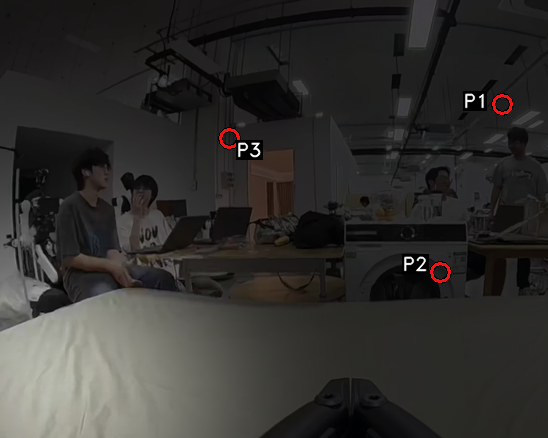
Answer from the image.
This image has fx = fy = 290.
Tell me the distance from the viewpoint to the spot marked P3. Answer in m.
Approximately 6.76 m.
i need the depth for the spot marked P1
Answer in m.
Approximately 6.16 m.
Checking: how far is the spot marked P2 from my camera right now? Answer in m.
Approximately 1.16 m.
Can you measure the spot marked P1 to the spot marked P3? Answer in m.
Approximately 7.57 m.
